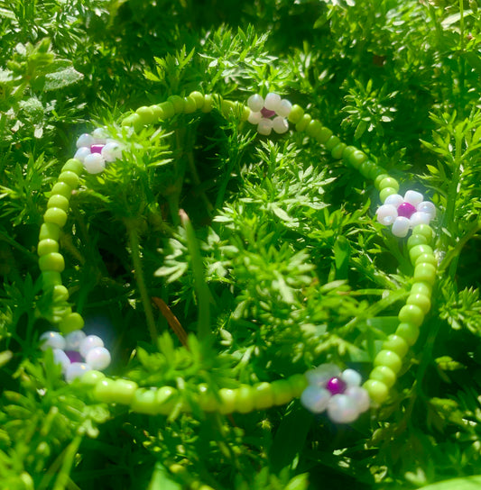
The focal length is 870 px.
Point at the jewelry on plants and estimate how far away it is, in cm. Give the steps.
Location: (246, 396)
Endpoints: (38, 253), (430, 294)
Apparent span = √((430 − 38)² + (294 − 253)²) = 394 px
True span ≈ 5.9 cm
Distance = focal length × true span ÷ apparent span = 870 × 5.9 ÷ 394 = 13.0 cm
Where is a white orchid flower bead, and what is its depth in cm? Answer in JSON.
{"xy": [405, 212], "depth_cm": 14.2}
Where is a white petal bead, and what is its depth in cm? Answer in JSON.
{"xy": [322, 374], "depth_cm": 12.2}
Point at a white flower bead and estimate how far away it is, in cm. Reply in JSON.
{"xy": [342, 409], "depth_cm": 11.9}
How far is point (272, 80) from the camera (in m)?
0.155
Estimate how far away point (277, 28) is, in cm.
18.3
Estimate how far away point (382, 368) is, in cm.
12.2
